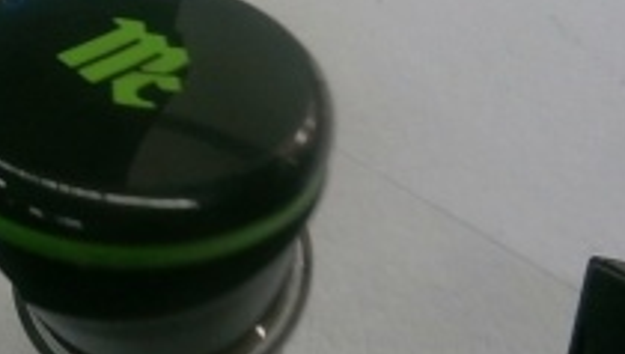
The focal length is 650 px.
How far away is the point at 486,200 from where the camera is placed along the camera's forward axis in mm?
193

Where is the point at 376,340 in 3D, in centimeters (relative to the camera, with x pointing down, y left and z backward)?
(4.1, -1.6, -16.6)

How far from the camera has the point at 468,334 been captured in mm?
169

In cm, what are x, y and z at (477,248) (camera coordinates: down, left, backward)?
(2.0, -4.3, -18.4)

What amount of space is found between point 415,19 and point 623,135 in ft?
0.238

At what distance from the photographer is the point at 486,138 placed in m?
0.206

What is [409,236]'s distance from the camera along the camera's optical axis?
184mm

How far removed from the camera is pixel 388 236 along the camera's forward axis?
0.602 feet

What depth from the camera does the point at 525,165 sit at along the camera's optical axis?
20.1 centimetres

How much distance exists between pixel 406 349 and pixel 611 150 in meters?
0.089

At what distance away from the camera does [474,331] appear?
17.0 cm

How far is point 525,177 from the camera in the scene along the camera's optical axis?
0.199 meters

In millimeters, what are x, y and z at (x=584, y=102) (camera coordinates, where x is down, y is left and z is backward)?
(-21, -80, -217)

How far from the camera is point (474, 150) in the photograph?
0.665 feet
